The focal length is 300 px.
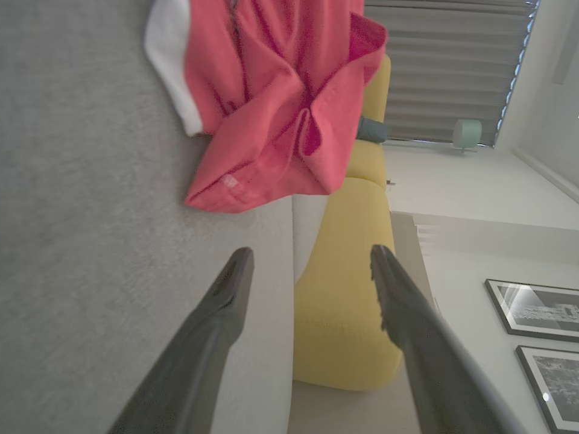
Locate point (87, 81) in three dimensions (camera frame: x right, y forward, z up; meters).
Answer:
(-0.072, 0.109, 0.048)

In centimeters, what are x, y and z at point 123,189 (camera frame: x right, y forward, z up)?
(-7.0, 12.9, 1.1)

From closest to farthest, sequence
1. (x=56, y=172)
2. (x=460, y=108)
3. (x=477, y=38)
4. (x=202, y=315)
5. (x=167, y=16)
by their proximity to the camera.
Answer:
1. (x=202, y=315)
2. (x=56, y=172)
3. (x=167, y=16)
4. (x=477, y=38)
5. (x=460, y=108)

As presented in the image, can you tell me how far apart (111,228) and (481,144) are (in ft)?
13.842

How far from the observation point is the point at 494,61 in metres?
3.031

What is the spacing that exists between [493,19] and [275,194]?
12.898 feet

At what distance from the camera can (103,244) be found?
0.123m

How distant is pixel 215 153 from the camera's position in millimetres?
162

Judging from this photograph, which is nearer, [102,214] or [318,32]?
[102,214]

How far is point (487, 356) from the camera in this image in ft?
4.233

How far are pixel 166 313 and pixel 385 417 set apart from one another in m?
0.978

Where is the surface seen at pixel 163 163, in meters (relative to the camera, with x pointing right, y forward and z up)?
(-0.061, 0.149, 0.026)

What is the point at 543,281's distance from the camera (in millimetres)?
1736

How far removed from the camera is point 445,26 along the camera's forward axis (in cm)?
298.9

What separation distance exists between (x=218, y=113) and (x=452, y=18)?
3835 mm

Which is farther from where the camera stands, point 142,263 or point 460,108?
point 460,108

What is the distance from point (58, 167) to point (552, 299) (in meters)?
2.238

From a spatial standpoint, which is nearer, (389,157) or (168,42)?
(168,42)

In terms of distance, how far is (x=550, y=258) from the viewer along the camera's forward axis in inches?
75.38

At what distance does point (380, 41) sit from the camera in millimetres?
189

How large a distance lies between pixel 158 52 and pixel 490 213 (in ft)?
7.809

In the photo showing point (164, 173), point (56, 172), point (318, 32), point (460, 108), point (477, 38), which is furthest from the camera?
point (460, 108)

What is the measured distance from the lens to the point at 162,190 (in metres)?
0.150
